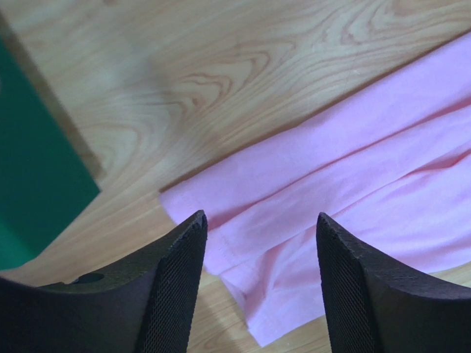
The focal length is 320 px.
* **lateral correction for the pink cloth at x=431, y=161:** right
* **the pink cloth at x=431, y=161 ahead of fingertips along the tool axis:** 9.6 centimeters
